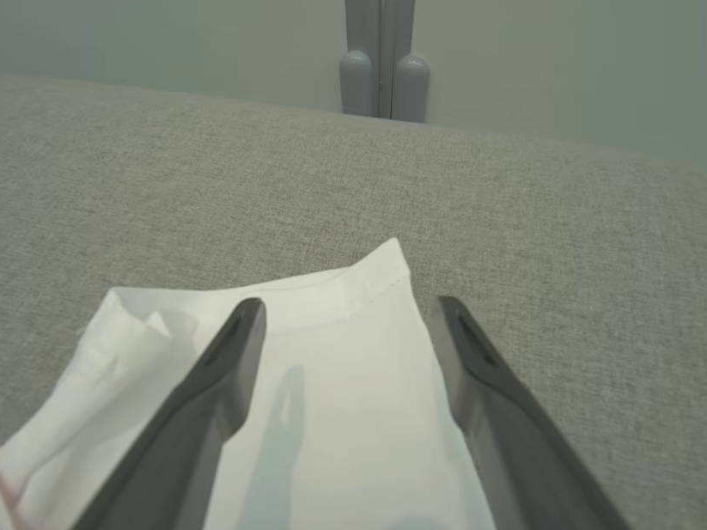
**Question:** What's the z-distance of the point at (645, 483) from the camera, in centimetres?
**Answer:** 11.5

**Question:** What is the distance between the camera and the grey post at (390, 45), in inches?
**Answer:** 18.0

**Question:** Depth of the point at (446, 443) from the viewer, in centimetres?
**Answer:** 11.9

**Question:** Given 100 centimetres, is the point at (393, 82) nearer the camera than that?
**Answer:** yes

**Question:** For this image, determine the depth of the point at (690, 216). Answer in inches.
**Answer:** 7.1

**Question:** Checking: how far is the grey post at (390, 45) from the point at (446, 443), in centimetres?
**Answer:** 44.1

